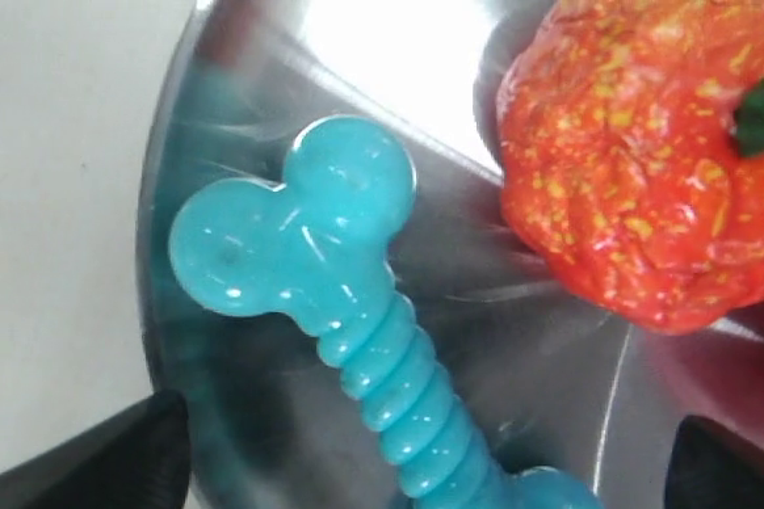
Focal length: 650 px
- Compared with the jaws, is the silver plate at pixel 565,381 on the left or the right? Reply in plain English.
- In the photo, the silver plate at pixel 565,381 is found to the right of the gripper.
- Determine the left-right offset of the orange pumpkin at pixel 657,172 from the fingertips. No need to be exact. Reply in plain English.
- The lateral move that lines the hand up with the orange pumpkin at pixel 657,172 is 4 centimeters right.
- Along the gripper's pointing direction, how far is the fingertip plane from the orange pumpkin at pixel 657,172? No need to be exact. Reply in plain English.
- For the fingertips to be even with the orange pumpkin at pixel 657,172, the arm must advance 2 centimeters.
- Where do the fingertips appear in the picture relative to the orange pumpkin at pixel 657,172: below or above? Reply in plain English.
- The fingertips appear below the orange pumpkin at pixel 657,172 in the picture.
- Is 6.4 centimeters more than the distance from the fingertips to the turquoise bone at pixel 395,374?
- yes
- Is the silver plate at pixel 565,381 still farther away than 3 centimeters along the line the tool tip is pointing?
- yes
